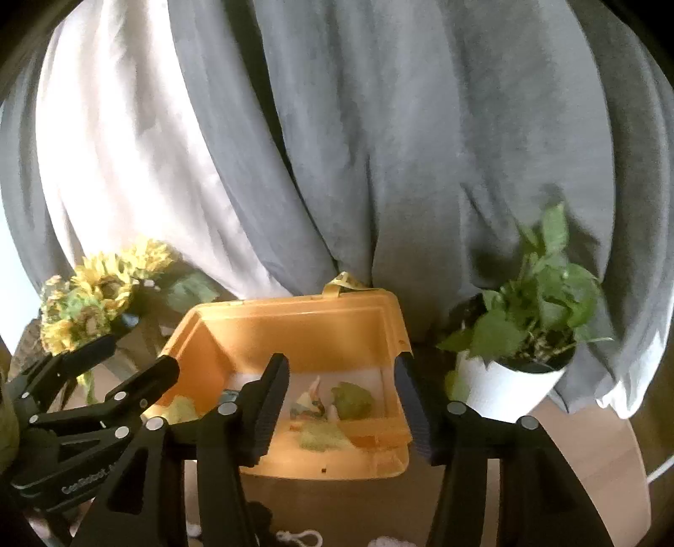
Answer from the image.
[request] At what distance from the camera does the white pot seen at (511, 390) appear in mm?
[reply] 192 millimetres
